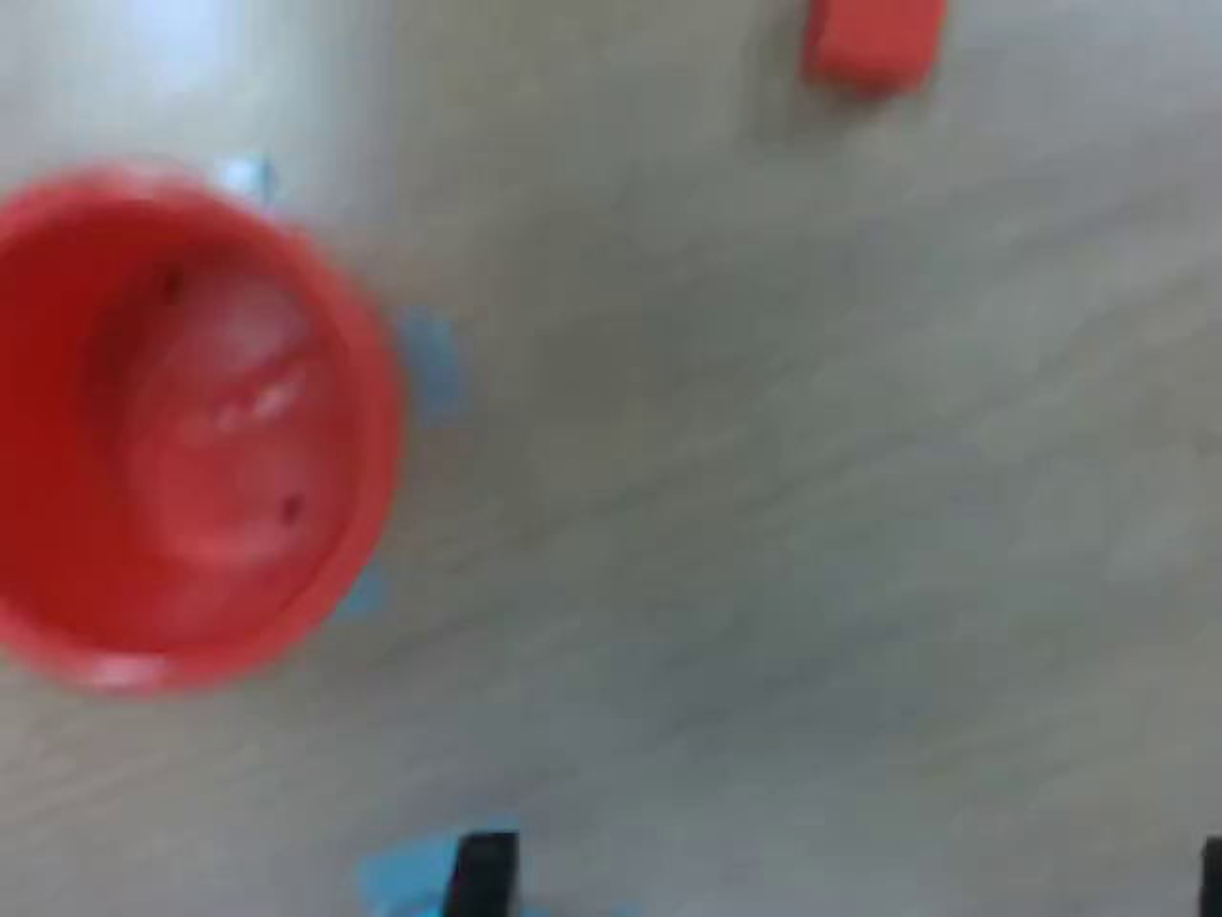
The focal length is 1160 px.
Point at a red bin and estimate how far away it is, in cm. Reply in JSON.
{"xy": [182, 478], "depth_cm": 29.1}
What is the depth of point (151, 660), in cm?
23.1
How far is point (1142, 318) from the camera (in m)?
0.300
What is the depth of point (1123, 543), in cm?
31.1
